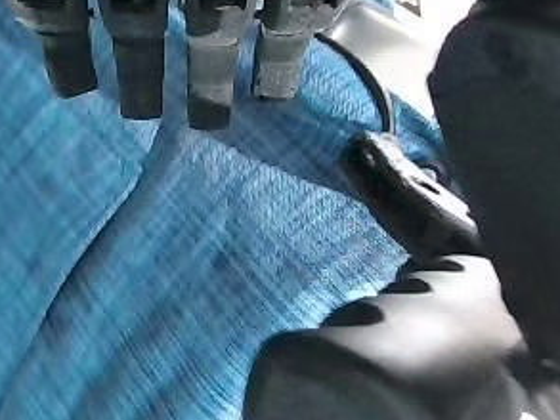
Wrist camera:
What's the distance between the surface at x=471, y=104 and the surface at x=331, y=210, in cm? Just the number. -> 9.9
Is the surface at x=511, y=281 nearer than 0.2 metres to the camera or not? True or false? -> True
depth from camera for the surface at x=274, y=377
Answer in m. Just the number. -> 0.089
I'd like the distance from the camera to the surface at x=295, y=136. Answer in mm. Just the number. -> 179
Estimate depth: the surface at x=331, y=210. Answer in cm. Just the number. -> 17.5
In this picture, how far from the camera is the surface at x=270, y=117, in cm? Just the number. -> 18.2
